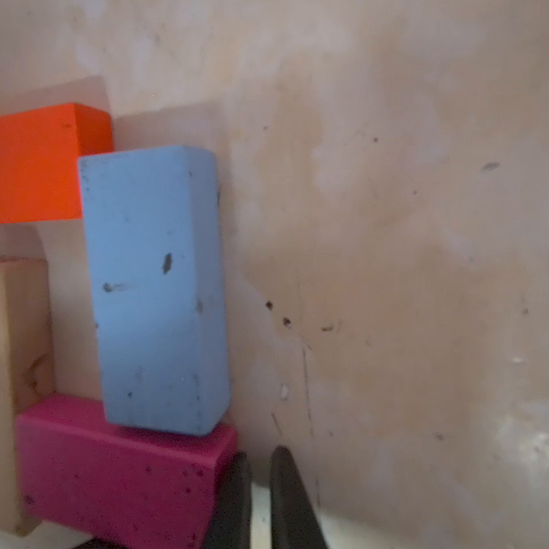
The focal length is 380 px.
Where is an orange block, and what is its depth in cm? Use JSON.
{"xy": [1, 160], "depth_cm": 9.7}
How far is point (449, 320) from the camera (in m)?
0.082
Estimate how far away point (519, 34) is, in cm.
7.2
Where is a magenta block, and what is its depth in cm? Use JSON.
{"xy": [108, 480], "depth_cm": 9.7}
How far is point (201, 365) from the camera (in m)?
0.085
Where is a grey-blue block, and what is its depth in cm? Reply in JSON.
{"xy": [149, 191], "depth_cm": 8.3}
